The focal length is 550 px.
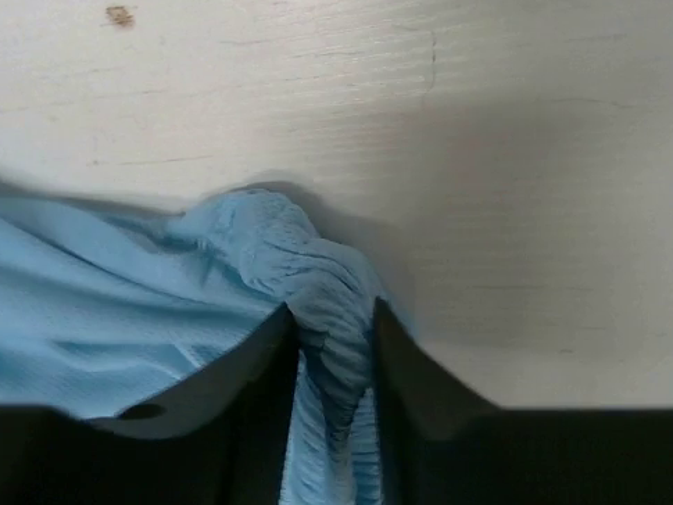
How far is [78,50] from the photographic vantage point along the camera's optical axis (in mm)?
139

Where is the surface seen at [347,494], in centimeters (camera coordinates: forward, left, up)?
(14.8, -0.3, -6.6)

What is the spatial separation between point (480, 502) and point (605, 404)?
151 millimetres

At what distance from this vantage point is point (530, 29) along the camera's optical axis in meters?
0.110

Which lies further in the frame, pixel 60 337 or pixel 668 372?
pixel 60 337

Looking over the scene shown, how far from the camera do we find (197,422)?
0.221 ft

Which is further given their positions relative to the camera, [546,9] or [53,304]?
[53,304]

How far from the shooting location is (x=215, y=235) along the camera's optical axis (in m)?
0.151

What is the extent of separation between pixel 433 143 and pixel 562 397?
0.094m

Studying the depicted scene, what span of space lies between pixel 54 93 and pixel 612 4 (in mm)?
138

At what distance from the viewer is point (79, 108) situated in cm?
14.9

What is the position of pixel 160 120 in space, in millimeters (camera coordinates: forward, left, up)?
(145, 46, 35)

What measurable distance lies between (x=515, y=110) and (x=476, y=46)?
0.055ft

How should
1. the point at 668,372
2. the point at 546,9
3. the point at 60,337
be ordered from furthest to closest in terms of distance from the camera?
the point at 60,337, the point at 668,372, the point at 546,9

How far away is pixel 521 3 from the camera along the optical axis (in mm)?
108

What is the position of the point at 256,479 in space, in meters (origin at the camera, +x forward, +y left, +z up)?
(0.086, 0.013, -0.036)

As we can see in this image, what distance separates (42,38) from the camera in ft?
0.457

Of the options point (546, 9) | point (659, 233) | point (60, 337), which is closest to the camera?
point (546, 9)

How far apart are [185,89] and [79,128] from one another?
0.121 feet

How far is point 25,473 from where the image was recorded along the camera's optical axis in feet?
0.111

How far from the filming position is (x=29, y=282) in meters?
0.171

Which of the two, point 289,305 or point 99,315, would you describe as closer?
point 289,305
